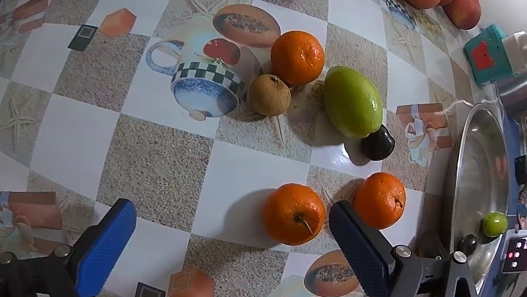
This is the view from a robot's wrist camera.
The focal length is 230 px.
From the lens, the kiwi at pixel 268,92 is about 13.3 centimeters away.
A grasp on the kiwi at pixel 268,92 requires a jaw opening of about 2.7 centimeters.
